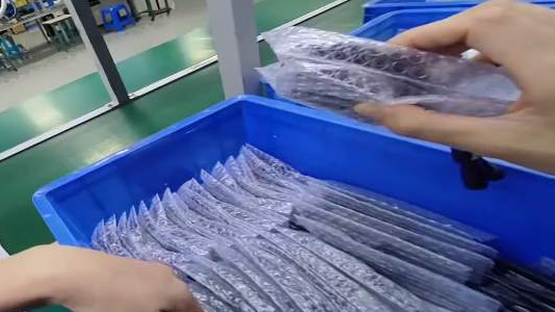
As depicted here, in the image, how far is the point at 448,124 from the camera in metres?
0.235

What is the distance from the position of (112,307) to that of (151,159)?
0.297 m

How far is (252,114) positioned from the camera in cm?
50.9

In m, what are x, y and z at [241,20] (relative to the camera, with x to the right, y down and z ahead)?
(-0.035, -0.232, 0.455)

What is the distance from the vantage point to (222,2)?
0.429m

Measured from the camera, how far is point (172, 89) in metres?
0.960

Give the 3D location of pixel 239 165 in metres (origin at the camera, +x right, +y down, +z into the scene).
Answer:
(-0.047, 0.019, 0.535)

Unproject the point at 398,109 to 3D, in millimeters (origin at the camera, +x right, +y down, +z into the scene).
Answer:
(58, -34, 238)

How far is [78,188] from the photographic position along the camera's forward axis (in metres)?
0.369

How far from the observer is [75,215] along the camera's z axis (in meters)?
0.382

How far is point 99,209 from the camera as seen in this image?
1.376 ft

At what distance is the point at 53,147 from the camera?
69.4 centimetres

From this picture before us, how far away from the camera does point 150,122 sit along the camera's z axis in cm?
81.9
